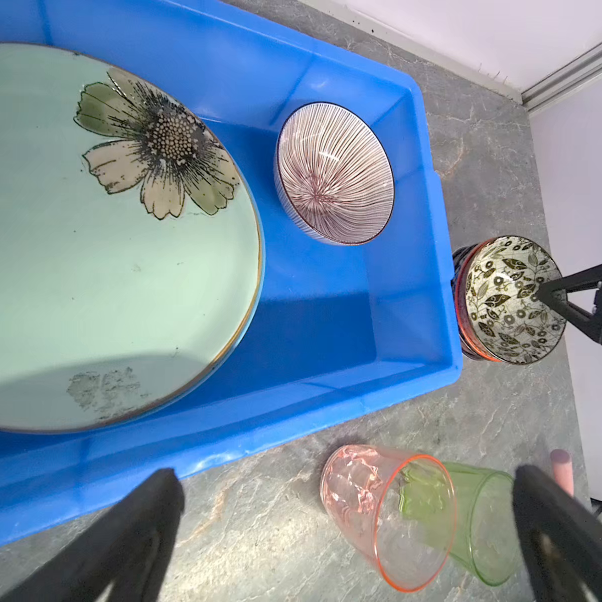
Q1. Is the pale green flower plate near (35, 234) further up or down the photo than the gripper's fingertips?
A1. Up

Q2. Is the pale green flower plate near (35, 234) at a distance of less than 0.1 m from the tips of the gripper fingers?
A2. No

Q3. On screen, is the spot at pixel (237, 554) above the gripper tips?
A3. No

